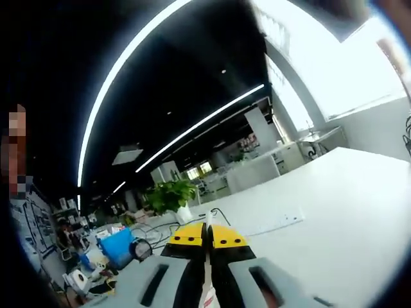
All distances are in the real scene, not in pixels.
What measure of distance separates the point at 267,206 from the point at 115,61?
202.1 cm

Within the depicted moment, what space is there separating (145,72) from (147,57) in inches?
12.16

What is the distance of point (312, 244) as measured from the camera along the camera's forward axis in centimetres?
20.3

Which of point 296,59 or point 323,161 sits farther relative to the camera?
point 296,59

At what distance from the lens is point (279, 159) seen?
2750mm

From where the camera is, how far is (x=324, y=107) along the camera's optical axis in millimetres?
1266

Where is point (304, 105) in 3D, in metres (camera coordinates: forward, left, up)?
(1.879, -1.604, 0.940)

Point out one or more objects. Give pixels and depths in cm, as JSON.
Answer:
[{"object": "potted plant", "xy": [170, 195], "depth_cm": 83.9}]

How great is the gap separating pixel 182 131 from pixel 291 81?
3.499 metres

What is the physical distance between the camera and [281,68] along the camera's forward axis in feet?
6.360

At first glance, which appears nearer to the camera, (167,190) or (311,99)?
(167,190)

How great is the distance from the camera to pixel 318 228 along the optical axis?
0.237m

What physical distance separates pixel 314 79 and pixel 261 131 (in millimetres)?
4041

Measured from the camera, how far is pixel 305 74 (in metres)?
1.272

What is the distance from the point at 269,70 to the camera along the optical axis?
2.717 metres

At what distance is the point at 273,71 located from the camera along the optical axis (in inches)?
99.29

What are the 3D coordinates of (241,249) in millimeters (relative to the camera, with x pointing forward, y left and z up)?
(67, -17, -55)

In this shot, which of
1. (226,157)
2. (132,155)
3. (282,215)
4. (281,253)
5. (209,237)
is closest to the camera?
(209,237)
